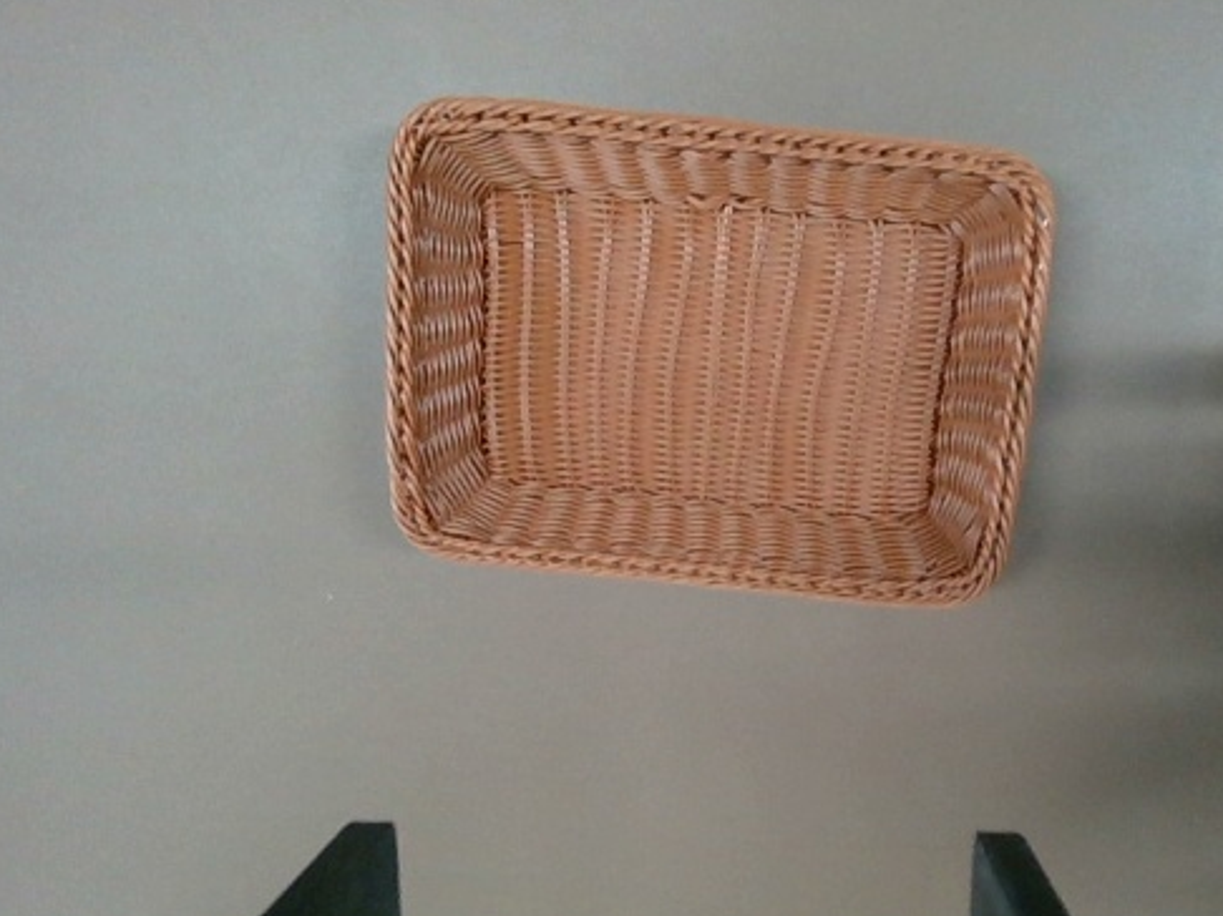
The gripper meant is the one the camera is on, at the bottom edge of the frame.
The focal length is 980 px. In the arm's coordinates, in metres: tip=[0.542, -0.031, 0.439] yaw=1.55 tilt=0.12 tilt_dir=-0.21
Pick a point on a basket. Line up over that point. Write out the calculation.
Basket: at (715, 353)
Where the gripper would land: (746, 471)
Offset right in the image ≈ -0.016 m
Offset up in the image ≈ 0.072 m
Image right, in the arm's axes = (cos(yaw), sin(yaw)) = (cos(1.55), sin(1.55)) = (0.021, 1.000)
Image up, in the arm's axes = (-sin(yaw), cos(yaw)) = (-1.000, 0.021)
Move = offset right * image right + offset up * image up = -0.016 * (0.021, 1.000) + 0.072 * (-1.000, 0.021) = (-0.072, -0.014) m
Target = tip + move = (0.542, -0.031) + (-0.072, -0.014) = (0.470, -0.045) m
Length of the move = sqrt((-0.072)^2 + (-0.014)^2) = 0.073 m
Lined up before moving (within 0.02 m)? 0.073 >= 0.02, so no
